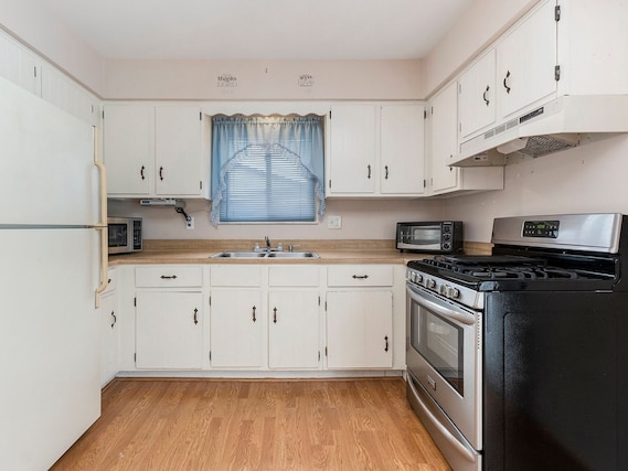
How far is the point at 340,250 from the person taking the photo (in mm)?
3106

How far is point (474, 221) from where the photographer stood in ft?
8.89

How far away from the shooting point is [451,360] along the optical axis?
1.66 meters

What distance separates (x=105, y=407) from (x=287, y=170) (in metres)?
2.16

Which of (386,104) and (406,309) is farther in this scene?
(386,104)

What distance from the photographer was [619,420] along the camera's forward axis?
141 centimetres

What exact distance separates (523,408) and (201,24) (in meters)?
2.70

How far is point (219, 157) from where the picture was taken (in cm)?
303

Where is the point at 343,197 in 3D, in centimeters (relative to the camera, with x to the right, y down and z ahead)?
(24, -31, 298)

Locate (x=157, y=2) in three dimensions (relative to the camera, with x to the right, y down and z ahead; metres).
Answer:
(-0.92, -1.36, 2.07)

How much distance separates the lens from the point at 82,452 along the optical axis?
1.72 metres

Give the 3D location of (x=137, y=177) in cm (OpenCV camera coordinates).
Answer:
(-138, -46, 277)

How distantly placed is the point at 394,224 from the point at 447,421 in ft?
5.89

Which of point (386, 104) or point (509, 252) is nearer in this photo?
point (509, 252)

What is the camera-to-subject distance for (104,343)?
2346 mm

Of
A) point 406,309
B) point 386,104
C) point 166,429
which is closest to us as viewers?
point 166,429

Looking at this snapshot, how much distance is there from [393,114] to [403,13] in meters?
0.75

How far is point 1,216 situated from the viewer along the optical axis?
4.13 feet

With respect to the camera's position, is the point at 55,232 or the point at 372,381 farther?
the point at 372,381

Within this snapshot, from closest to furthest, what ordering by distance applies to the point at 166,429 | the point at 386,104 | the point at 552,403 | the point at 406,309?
the point at 552,403
the point at 166,429
the point at 406,309
the point at 386,104

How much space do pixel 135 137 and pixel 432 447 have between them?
2.87m

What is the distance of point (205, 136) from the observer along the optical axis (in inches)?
113

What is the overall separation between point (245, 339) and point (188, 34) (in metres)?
2.13
